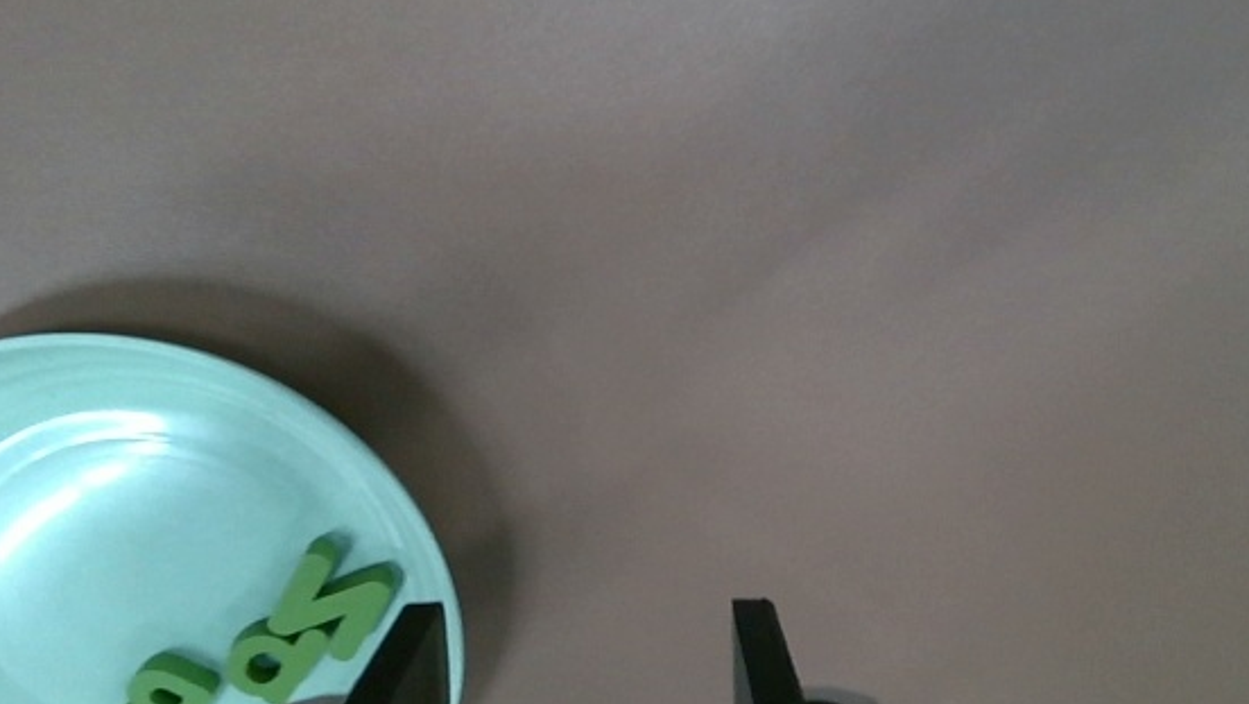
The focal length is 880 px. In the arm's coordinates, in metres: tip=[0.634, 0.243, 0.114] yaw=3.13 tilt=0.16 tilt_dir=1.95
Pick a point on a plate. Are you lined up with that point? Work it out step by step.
Plate: pixel (127, 494)
Going straight down, the gripper lands at: (585, 410)
Offset right in the image ≈ -0.141 m
Offset up in the image ≈ -0.020 m
Image right, in the arm's axes = (cos(yaw), sin(yaw)) = (cos(3.13), sin(3.13)) = (-1.000, 0.012)
Image up, in the arm's axes = (-sin(yaw), cos(yaw)) = (-0.012, -1.000)
Move = offset right · image right + offset up · image up = -0.141 · (-1.000, 0.012) + (-0.020) · (-0.012, -1.000) = (0.141, 0.018) m
New position = tip + move = (0.634, 0.243) + (0.141, 0.018) = (0.775, 0.261) m
Length of the move = √(0.141² + 0.018²) = 0.142 m
Lined up (within 0.02 m)? 0.142 ≥ 0.02, so no
